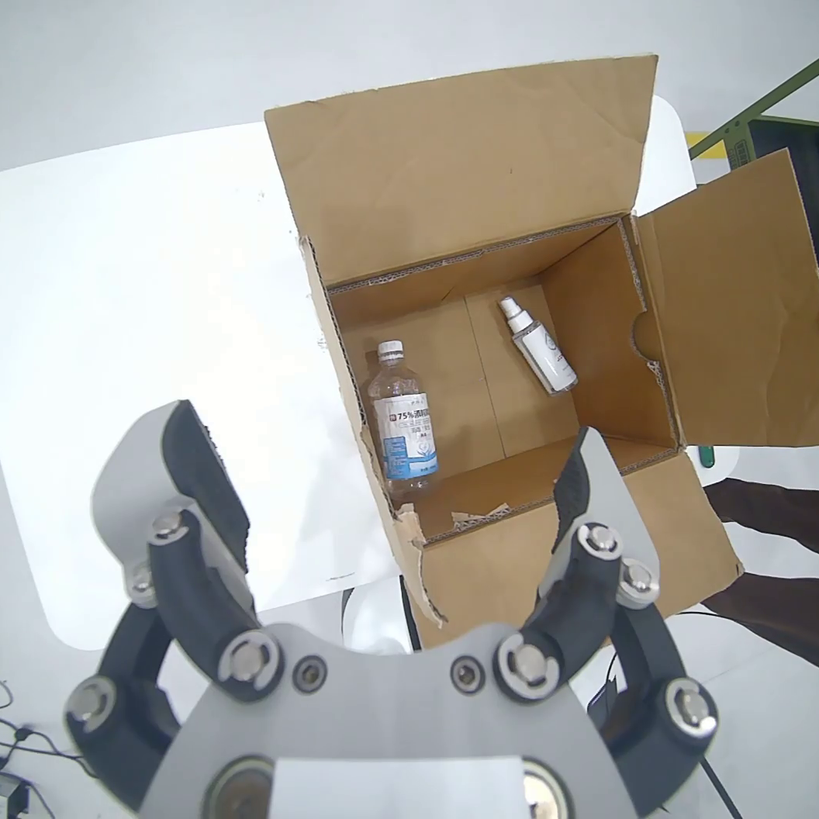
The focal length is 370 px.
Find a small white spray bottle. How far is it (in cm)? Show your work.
Location: (540, 349)
Endpoints: (505, 298), (567, 391)
Span in the image = √((567 − 505)² + (391 − 298)²) = 112 px
Actual span ≈ 14.1 cm
Depth = focal length × actual span ÷ span in the image = 370 × 14.1 ÷ 112 = 46.6 cm
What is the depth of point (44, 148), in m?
0.961
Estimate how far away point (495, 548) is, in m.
0.316
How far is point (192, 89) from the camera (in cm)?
101.6
